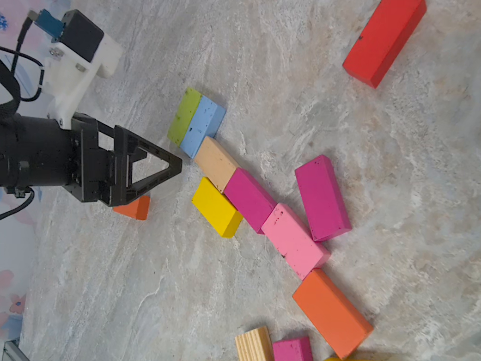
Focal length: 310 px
Q: What's the pink block at (316, 176)'s width? Roughly is fine.
A: About 3 centimeters.
Q: How wide is the orange block at (344, 326) where the fingers would close on it? Roughly is fine.
A: Close to 3 centimeters.
Q: In the real world, how long is the pink block at (316, 176)? Roughly is fine.
A: I'd put the pink block at (316, 176) at 6 centimeters.
